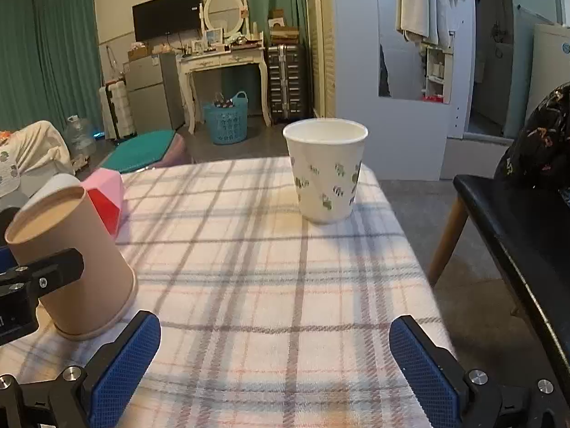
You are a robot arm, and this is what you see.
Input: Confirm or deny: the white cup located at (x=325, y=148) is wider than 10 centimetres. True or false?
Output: False
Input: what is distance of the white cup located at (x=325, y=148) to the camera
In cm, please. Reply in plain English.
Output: The camera is separated from the white cup located at (x=325, y=148) by 20.5 centimetres.
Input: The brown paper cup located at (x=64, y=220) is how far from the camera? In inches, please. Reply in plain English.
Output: In camera coordinates, the brown paper cup located at (x=64, y=220) has a depth of 5.3 inches.
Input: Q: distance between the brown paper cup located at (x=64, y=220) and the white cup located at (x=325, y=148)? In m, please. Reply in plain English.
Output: The direct distance between the brown paper cup located at (x=64, y=220) and the white cup located at (x=325, y=148) works out to 0.188 metres.
